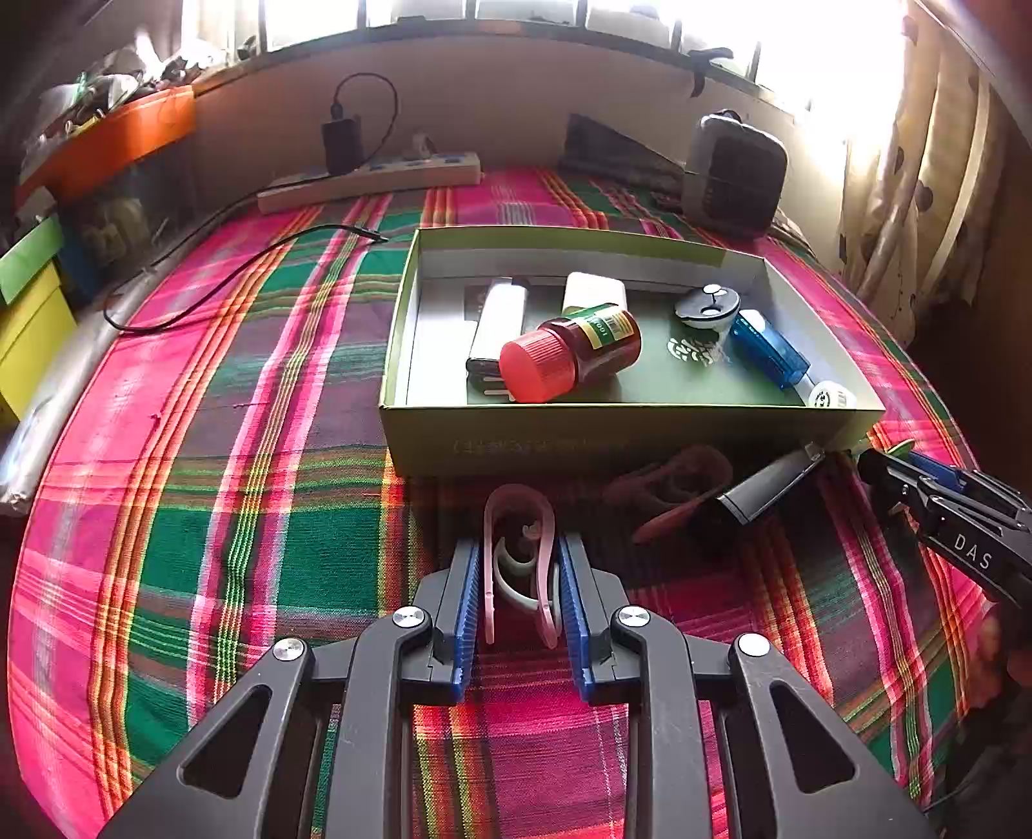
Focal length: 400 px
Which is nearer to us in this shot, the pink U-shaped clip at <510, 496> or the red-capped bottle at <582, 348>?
The pink U-shaped clip is in front.
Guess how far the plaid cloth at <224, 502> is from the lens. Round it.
It's about 0.13 meters away.
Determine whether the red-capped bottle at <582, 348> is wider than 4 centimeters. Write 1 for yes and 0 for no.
0
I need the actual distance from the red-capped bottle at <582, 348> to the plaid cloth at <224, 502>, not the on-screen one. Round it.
Looks like 0.16 meters.
